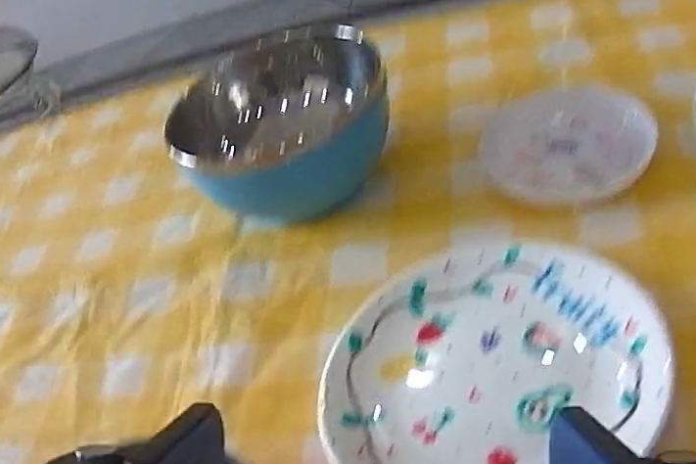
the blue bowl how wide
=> 11.1 cm
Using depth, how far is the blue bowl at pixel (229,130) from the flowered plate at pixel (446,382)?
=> 20.7 cm
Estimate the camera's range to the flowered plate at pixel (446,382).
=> 30.5 cm
